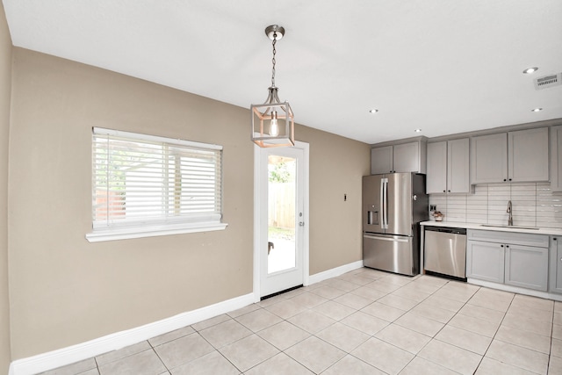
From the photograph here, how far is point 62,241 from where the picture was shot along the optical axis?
2150 millimetres

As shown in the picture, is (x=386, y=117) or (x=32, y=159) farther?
(x=386, y=117)

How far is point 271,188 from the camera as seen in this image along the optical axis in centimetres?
369

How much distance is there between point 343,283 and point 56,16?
14.3 ft

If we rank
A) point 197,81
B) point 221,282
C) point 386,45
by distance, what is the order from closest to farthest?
1. point 386,45
2. point 197,81
3. point 221,282

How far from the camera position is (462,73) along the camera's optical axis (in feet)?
7.76

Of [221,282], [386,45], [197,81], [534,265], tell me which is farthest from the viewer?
[534,265]

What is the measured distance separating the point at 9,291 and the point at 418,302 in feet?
13.6

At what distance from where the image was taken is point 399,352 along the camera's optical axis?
7.81 feet

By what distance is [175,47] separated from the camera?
78.6 inches

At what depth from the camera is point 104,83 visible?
2.34 metres

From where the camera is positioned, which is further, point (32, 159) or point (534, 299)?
point (534, 299)

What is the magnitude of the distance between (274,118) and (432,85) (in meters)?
1.91

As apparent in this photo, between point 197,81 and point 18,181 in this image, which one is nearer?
point 18,181

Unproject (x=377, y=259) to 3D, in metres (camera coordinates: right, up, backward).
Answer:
(1.79, -1.34, -4.97)

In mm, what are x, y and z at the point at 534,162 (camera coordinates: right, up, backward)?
(3704, 359, -3895)

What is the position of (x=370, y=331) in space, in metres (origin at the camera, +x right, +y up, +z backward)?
(0.92, -1.48, -2.75)

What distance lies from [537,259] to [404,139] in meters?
2.60

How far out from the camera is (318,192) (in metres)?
4.31

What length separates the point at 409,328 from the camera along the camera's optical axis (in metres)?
2.80

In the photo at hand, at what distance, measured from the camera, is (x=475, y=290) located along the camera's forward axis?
395cm

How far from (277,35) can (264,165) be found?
6.30 feet

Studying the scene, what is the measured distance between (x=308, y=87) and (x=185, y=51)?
122cm
